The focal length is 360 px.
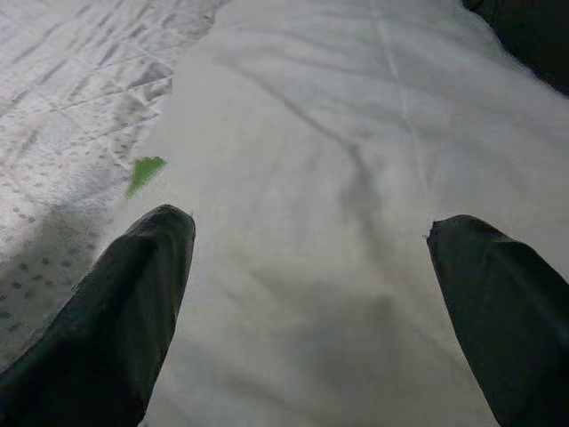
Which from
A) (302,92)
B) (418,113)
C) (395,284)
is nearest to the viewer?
(395,284)

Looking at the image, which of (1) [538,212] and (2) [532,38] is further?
(2) [532,38]

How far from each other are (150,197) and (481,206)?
0.167m

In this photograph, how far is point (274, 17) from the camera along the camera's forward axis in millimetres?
287

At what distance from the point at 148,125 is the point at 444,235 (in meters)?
0.471

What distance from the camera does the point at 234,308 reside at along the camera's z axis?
0.495 feet

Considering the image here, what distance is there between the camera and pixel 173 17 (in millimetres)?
799

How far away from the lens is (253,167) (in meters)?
0.181

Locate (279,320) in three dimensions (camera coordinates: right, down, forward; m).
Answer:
(-0.002, 0.044, 0.145)

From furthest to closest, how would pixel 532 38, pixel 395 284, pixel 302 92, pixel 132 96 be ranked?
pixel 132 96, pixel 532 38, pixel 302 92, pixel 395 284

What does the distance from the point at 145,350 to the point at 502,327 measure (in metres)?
0.070

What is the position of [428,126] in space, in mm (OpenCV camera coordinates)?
(68, -40, 173)

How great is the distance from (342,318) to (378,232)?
0.119 feet

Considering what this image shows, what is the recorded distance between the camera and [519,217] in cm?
14.1

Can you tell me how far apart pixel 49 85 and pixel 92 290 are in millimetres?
639

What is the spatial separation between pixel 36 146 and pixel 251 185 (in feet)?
1.336

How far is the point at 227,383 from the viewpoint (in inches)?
5.87

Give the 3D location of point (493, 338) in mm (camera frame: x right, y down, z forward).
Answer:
(42, 26, 74)

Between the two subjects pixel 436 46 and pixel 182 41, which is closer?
pixel 436 46

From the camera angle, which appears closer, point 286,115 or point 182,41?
point 286,115

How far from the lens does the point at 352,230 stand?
0.487ft

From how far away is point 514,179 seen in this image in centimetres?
15.2

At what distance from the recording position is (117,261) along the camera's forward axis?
0.221ft
